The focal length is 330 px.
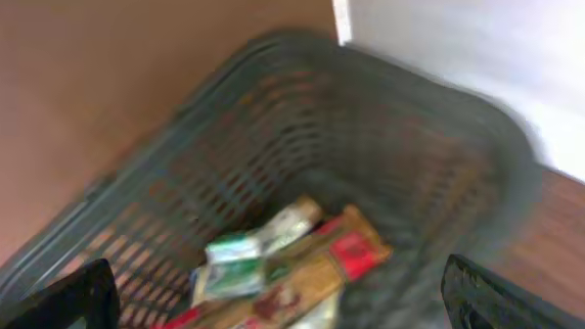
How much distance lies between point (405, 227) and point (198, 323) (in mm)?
298

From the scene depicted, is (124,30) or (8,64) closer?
(8,64)

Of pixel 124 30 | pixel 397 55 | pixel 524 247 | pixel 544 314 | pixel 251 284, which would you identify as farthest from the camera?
pixel 397 55

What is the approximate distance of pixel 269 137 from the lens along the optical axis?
1.405 ft

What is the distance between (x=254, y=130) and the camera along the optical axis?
402mm

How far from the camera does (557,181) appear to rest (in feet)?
1.668

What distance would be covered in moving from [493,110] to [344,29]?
395mm

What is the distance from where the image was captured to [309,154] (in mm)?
484

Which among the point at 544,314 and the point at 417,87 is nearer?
the point at 544,314

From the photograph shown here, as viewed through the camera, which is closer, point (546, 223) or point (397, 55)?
point (546, 223)

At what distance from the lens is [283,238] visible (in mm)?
466

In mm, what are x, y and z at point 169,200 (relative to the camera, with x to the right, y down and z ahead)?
(-135, 40, 360)

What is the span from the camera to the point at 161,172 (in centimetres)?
33.3

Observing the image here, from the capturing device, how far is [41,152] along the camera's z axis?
1.091 ft

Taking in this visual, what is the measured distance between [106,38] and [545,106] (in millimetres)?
544

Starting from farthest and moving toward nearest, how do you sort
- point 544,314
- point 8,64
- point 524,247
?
point 524,247 > point 8,64 > point 544,314

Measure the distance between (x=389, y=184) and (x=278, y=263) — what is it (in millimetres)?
177

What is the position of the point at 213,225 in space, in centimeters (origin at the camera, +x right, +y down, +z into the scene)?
(-10.4, 8.0, 43.4)

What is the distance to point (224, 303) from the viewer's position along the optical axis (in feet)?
1.373

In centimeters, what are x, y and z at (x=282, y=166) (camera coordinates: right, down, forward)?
(-1.4, 0.2, 48.0)

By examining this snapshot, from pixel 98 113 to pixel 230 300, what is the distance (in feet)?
0.894

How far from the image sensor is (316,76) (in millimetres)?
365

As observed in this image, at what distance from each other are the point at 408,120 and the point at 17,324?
12.35 inches
